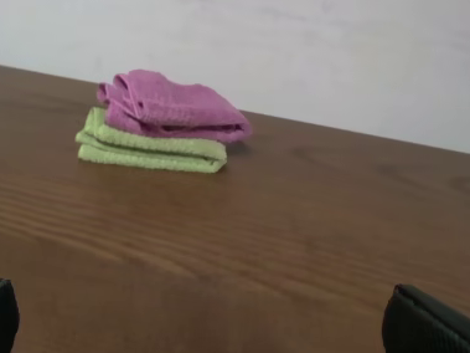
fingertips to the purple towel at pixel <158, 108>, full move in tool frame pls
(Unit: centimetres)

Left: 4.2 centimetres, down: 6.5 centimetres, forward: 33.0 centimetres

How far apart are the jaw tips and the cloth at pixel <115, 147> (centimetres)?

Roughly 35.7 centimetres

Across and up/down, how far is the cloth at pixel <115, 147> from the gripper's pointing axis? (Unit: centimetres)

Left: 8.9 centimetres, down: 10.8 centimetres

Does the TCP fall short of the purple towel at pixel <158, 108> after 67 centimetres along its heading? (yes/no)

No

